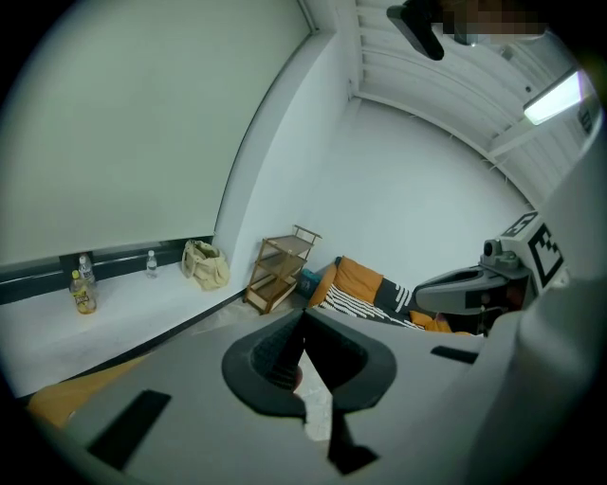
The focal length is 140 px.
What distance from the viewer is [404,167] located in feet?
4.867

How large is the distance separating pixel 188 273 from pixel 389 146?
8.067 ft

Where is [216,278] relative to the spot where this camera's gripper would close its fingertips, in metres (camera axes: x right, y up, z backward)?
(-0.547, -0.190, -0.696)

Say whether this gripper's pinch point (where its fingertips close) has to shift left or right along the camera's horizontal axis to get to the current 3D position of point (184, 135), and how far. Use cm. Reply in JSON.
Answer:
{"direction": "left", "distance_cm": 57.3}

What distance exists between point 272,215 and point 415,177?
1807 mm

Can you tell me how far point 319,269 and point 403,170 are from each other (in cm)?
172.3

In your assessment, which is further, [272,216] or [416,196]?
[416,196]

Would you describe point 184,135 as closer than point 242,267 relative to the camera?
Yes

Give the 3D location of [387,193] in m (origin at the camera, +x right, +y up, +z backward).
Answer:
(1.053, 0.582, -1.588)

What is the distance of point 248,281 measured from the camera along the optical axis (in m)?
1.358

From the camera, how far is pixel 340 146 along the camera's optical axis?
1.684 m

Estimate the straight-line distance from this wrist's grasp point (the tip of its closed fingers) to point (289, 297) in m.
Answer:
1.735

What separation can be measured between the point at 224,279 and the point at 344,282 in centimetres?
123.2

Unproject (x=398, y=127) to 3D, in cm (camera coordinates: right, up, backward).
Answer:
(129.2, 152.4, -141.3)

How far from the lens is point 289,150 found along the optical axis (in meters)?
0.980

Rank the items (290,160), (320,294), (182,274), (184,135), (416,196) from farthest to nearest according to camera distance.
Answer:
1. (416,196)
2. (320,294)
3. (290,160)
4. (182,274)
5. (184,135)

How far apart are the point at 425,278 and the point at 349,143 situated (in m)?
2.068

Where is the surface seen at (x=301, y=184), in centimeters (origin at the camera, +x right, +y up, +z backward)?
(-1.7, 58.6, -143.5)

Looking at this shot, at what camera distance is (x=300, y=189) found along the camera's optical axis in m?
1.471

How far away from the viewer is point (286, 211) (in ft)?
4.694

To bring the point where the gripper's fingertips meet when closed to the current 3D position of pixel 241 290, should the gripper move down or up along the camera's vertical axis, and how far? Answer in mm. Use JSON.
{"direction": "down", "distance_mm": 434}

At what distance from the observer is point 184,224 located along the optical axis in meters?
0.700

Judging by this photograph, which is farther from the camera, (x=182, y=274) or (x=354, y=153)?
(x=354, y=153)

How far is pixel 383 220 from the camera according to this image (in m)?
1.632

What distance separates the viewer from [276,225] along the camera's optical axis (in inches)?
53.78

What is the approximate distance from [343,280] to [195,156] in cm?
167.9

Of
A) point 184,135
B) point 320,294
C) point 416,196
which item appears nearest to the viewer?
point 184,135
